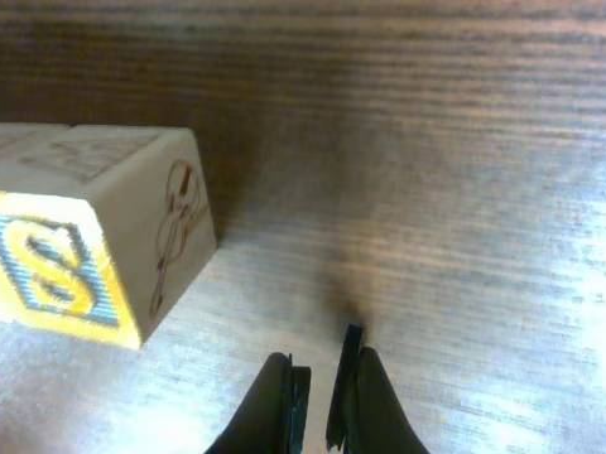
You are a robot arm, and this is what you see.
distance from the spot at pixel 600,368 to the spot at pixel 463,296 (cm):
3.1
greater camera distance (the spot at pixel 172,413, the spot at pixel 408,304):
spot at pixel 172,413
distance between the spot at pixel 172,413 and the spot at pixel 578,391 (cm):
12.5
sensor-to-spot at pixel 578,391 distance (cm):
8.7
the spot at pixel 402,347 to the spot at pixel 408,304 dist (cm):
1.3
